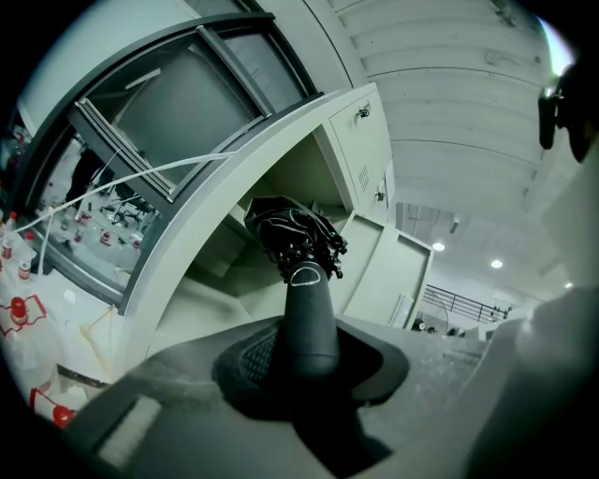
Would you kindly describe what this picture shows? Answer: A tilted fisheye view shows a dark, bunched-up folded item on a black cylindrical part in front of pale lockers, with a window and some red-capped bottles on the left.
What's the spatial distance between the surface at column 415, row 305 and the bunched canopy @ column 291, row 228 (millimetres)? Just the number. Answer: 334
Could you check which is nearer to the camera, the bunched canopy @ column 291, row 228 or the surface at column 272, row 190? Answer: bunched canopy @ column 291, row 228
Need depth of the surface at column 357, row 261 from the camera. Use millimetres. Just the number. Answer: 332
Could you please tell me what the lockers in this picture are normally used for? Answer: Storing belongings
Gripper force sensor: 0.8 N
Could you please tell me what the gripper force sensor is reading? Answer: The gripper force sensor reads 0.8 N.
